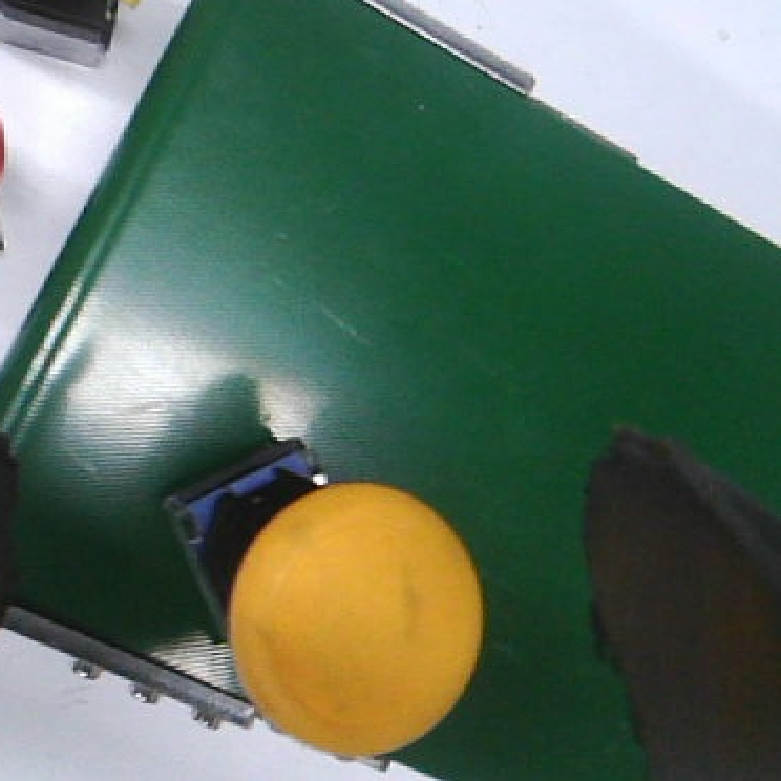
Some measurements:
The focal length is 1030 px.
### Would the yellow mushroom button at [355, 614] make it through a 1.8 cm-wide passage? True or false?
false

